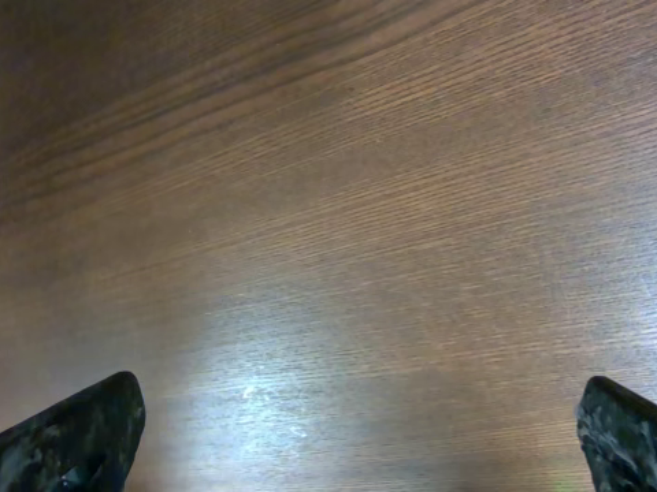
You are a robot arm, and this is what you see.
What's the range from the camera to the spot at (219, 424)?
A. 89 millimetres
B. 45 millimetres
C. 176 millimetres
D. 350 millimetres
D
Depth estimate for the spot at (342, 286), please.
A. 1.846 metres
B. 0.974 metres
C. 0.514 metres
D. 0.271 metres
D
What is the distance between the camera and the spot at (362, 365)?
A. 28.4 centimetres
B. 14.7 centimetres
A
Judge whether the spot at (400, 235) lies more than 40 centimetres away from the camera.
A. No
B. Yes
A
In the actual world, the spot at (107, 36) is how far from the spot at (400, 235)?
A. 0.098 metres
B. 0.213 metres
B
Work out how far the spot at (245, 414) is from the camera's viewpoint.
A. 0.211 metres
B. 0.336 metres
B
